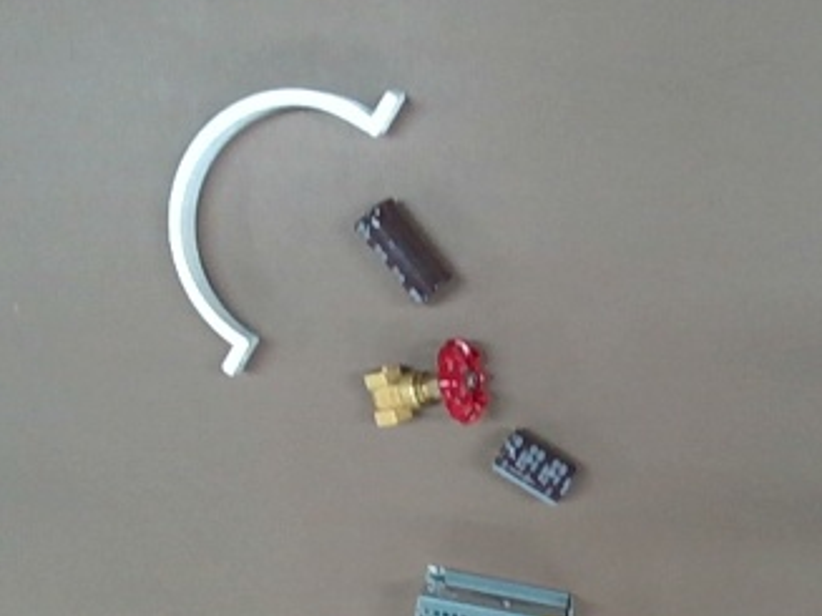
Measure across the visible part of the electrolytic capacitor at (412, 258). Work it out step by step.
Actual size ~ 6.5 cm
Opposite edges: (370, 207), (441, 292)
Apparent size = sqrt((441 - 370)**2 + (292 - 207)**2) = 111 px
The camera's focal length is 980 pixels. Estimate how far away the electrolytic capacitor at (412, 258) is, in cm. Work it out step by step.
Depth = focal length * actual size / apparent size = 980 * 6.5 / 111 = 57.4 cm
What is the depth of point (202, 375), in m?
0.638
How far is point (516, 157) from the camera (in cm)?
58.5
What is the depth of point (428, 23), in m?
0.571
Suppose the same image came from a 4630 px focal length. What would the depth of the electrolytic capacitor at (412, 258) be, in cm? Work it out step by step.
Depth = focal length * actual size / apparent size = 4630 * 6.5 / 111 = 271.1 cm
